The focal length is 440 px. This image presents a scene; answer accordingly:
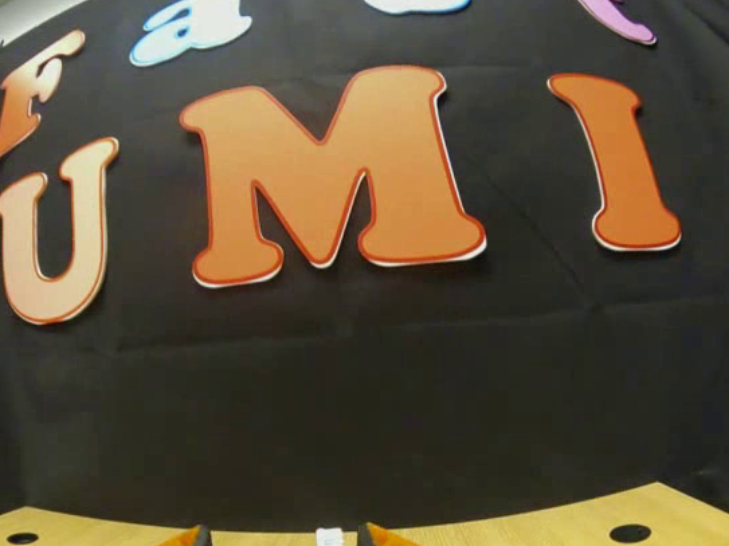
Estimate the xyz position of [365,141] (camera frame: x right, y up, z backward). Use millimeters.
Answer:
(8, 182, -501)

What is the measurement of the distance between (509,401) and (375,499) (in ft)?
0.69

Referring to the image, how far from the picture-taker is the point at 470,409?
462mm

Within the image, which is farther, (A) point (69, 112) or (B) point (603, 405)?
(A) point (69, 112)

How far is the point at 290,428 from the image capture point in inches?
18.41

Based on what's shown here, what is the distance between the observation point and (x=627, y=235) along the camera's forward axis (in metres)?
0.47

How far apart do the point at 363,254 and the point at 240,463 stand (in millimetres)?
326

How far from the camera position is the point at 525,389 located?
0.46 meters

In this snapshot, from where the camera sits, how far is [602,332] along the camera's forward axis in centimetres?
46.4

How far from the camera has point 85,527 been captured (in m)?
0.42

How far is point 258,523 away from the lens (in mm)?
453

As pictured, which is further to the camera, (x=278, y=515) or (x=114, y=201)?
(x=114, y=201)

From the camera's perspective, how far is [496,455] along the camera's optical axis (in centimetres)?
45.4

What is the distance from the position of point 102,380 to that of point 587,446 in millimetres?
653

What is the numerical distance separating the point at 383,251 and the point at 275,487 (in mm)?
351

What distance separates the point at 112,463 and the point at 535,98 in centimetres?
82.2

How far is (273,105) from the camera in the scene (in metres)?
0.52

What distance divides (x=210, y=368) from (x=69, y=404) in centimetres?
25.0

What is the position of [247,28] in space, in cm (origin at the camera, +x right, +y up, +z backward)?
(-15.0, 44.8, -55.3)

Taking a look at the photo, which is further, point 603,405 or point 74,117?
point 74,117

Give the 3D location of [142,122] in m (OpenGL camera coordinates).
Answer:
(-0.301, 0.266, -0.531)
